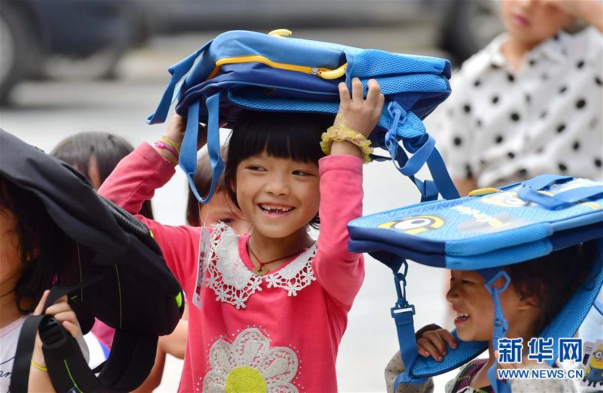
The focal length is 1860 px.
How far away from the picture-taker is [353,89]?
4395 millimetres

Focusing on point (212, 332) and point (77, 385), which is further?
point (212, 332)

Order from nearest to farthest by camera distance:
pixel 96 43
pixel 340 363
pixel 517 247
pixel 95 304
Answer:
pixel 517 247 → pixel 95 304 → pixel 340 363 → pixel 96 43

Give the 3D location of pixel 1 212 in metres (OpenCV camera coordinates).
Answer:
(-0.67, 0.04, 4.16)

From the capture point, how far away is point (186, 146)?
466 centimetres

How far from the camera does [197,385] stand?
4.79 m

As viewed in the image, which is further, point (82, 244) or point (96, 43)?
point (96, 43)

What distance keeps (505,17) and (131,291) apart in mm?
3766

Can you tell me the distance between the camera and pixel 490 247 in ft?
12.1

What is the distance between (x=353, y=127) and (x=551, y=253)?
0.56 m

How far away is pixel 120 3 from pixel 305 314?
1357 centimetres

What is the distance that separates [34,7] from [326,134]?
12.7 meters

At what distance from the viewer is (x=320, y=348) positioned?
468cm

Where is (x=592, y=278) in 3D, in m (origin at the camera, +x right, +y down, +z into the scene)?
(0.66, 0.19, 4.23)

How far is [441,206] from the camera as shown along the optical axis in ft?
13.6

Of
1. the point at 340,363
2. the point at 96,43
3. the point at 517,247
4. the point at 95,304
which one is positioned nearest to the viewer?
the point at 517,247

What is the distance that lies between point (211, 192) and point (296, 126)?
269mm

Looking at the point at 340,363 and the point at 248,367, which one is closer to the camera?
the point at 248,367

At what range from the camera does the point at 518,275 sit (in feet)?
13.5

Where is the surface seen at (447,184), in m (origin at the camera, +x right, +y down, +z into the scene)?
(0.36, -0.03, 4.57)

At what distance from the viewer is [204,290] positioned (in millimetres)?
4840

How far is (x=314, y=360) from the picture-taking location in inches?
184

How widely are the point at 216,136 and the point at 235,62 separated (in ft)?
0.69
